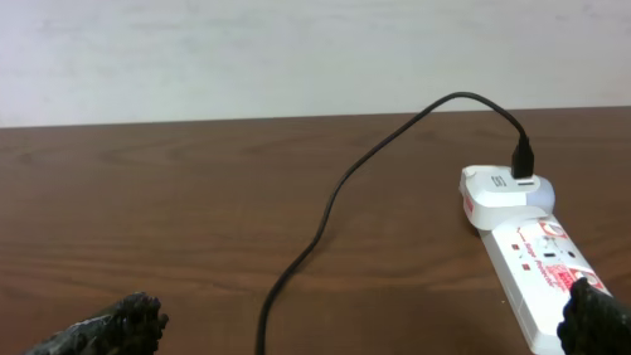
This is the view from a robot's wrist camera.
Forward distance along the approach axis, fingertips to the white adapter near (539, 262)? 0.177 meters
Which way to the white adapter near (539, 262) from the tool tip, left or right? right
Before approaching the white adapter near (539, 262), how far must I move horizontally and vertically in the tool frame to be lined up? right by 0.139 meters, then down by 0.110 meters
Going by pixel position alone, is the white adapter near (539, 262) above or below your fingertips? above
